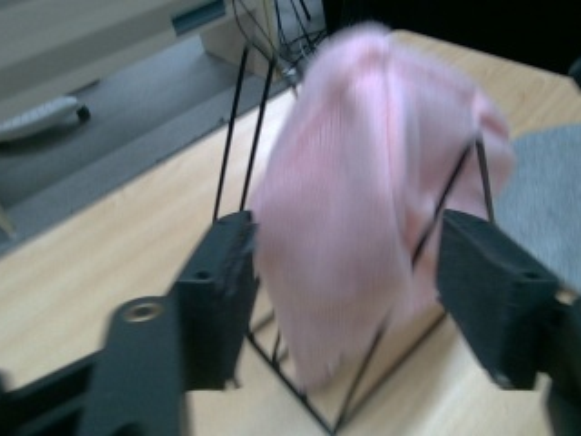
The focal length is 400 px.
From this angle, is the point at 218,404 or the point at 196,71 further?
the point at 196,71

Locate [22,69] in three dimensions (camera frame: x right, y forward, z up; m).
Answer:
(-0.746, 1.121, 0.413)

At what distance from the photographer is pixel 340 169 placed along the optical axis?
0.143m

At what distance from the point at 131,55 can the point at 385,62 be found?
4.459 ft

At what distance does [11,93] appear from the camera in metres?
1.132

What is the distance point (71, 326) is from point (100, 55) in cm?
115.0

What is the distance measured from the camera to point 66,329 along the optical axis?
1.088 ft

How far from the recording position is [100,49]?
4.021ft

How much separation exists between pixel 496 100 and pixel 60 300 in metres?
0.508

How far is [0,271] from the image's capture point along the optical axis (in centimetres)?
38.8

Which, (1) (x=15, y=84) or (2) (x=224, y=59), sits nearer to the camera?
(1) (x=15, y=84)

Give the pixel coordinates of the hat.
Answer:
(365, 182)

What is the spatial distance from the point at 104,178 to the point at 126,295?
121.0 cm

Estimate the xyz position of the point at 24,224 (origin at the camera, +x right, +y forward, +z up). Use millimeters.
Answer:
(-873, 1323, -21)

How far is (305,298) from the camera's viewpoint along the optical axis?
6.45 inches

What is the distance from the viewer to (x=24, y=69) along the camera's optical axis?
3.685ft

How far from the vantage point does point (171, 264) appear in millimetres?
363

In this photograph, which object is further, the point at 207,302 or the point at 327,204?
the point at 327,204
